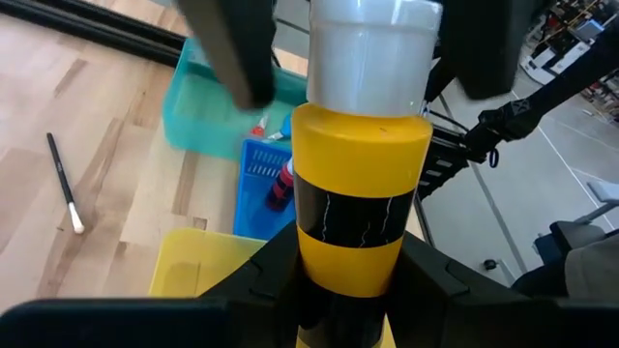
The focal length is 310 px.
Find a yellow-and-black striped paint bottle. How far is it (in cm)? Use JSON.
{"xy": [362, 136], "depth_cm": 6.1}
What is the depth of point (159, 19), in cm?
58.2
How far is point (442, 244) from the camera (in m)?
1.896
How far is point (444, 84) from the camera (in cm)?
59.8
